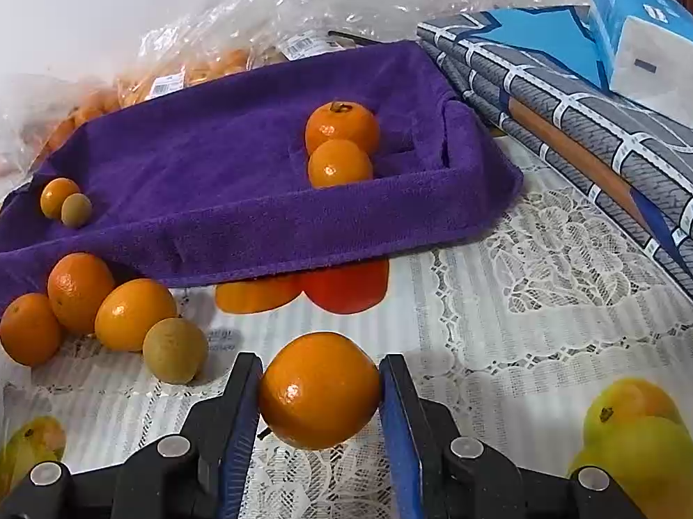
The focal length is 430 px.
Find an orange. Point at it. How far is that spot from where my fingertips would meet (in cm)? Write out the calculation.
Where the fingertips would meet: at (323, 375), depth ~ 12.9 cm
Orange: at (319, 389), depth ~ 10.2 cm
Forward = object depth - fingertip depth = 10.2 - 12.9 = -2.7 cm
Right of the fingertips ~ -0.1 cm
Down from the fingertips ~ -0.4 cm
Straight-line distance = sqrt(forward**2 + right**2 + down**2) = sqrt((-2.7)**2 + (-0.1)**2 + (-0.4)**2) = 2.7 cm
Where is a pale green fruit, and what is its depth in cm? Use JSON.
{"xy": [174, 349], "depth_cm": 15.9}
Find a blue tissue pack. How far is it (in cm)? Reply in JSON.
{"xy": [660, 51], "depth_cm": 17.1}
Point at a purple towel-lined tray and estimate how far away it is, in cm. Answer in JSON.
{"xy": [242, 146], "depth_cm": 30.3}
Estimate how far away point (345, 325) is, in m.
0.174
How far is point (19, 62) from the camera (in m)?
0.484
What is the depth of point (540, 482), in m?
0.066
